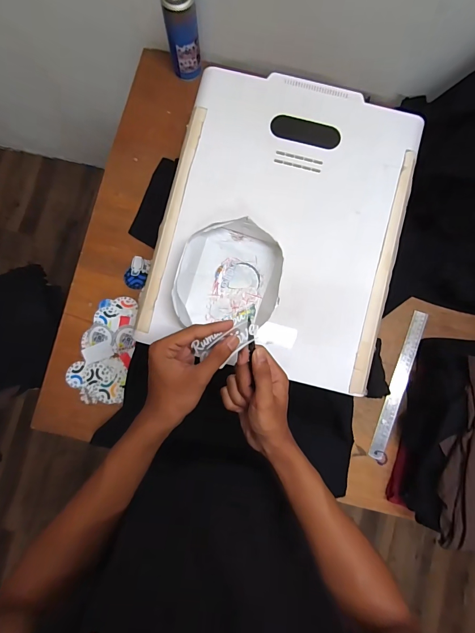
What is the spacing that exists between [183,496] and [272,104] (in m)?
0.63

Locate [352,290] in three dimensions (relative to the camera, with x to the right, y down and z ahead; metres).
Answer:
(0.194, -0.044, 0.552)

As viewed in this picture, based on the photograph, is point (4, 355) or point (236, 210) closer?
point (236, 210)

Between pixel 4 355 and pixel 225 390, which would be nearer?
pixel 225 390

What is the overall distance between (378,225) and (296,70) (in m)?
0.49

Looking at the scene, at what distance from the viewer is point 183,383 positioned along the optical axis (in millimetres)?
373

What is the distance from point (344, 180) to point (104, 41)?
1.76m

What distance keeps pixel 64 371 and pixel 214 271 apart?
40.8cm

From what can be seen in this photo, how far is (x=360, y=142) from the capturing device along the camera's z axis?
1.862 ft

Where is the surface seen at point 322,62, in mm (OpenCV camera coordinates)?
(195, -582, 752)

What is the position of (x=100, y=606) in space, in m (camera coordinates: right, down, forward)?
(-0.138, 0.292, 0.330)

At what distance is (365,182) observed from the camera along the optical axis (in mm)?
563

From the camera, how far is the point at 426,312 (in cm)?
70.6

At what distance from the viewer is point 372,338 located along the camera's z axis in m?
0.55

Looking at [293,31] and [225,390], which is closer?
[225,390]

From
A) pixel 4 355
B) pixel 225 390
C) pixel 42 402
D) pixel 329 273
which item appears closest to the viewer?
pixel 225 390

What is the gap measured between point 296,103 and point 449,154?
288 millimetres

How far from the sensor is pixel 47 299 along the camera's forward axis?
0.96 meters

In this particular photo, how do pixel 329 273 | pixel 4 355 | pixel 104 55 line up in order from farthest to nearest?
1. pixel 104 55
2. pixel 4 355
3. pixel 329 273

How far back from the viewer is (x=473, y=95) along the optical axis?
58.4 centimetres

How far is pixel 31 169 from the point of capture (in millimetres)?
1568

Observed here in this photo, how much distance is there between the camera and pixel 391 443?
0.69 m

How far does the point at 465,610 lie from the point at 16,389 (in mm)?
1963
